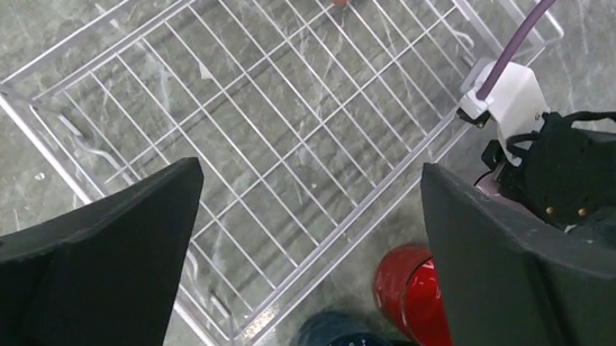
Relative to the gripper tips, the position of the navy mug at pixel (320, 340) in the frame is lower.
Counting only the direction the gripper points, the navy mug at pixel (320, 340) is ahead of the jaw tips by 1.0 cm.
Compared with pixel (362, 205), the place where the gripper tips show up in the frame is higher.
